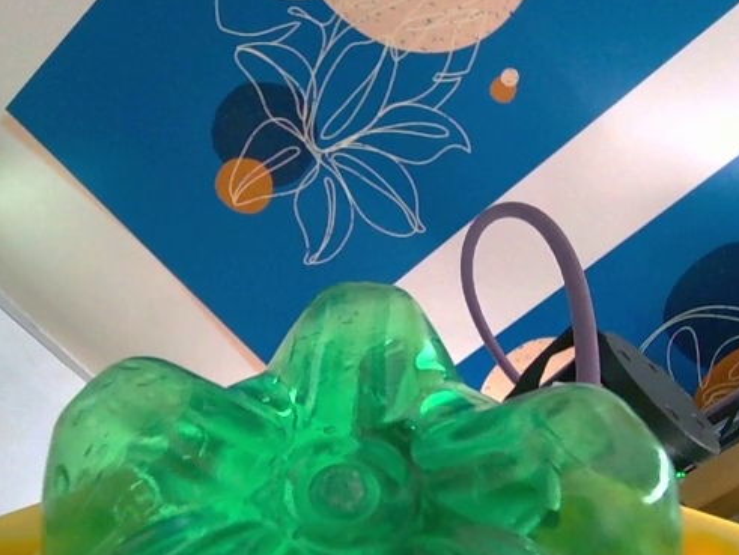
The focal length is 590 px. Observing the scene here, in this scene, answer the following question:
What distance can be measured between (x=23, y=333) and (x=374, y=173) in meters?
0.40

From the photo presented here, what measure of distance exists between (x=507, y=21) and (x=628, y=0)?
0.11 meters

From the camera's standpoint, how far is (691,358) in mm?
689

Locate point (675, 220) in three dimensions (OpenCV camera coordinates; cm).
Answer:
(31.9, -6.0, 63.5)

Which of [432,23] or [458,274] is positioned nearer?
[432,23]

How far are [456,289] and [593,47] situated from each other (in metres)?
0.28

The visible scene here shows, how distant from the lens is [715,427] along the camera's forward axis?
682 millimetres

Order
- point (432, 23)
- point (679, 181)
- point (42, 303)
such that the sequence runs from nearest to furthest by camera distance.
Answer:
point (432, 23)
point (679, 181)
point (42, 303)

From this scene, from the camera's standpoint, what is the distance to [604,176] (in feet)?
2.03

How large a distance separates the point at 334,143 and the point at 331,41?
0.323 feet

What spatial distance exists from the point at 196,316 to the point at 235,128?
22.0 cm

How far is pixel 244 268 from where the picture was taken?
0.66m

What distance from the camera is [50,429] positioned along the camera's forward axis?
1.773 ft

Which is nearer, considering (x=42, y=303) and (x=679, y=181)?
(x=679, y=181)

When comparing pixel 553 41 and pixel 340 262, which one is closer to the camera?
pixel 553 41

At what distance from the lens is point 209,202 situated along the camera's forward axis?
0.63 m

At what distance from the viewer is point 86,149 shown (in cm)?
61.3

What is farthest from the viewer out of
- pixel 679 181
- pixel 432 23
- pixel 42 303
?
pixel 42 303

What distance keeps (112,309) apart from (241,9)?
0.36 meters

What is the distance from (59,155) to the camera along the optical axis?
2.019 feet

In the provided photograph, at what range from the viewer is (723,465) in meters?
0.95

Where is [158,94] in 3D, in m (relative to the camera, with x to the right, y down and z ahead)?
(-0.216, -0.188, 0.595)

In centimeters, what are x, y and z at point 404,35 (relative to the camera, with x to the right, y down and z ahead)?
(3.3, -23.4, 57.6)
